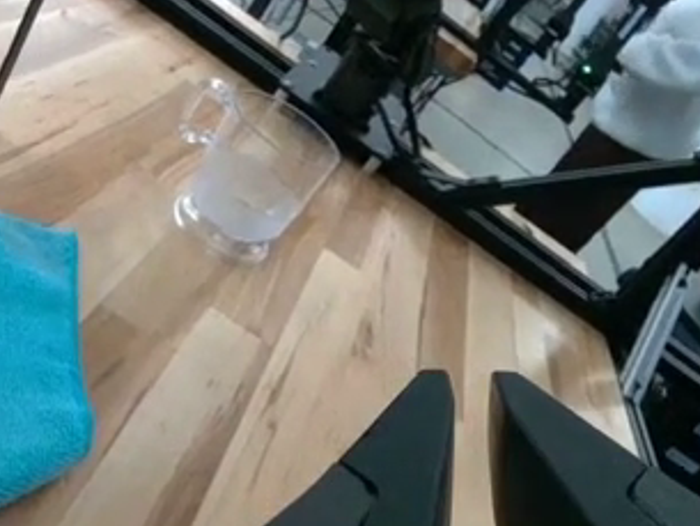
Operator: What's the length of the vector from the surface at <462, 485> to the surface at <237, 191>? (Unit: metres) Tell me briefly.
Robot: It comes to 0.225 metres.
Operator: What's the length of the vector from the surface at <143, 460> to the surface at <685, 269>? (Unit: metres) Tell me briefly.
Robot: It comes to 0.591 metres.
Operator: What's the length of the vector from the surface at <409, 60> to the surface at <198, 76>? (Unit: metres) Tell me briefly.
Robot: It comes to 0.196 metres.
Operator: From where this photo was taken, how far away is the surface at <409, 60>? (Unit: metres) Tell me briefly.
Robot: It's 0.711 metres away.
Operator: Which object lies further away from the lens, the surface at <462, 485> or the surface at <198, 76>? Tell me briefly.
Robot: The surface at <198, 76> is farther.
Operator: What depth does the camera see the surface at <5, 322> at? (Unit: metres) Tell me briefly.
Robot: 0.323 metres, roughly.
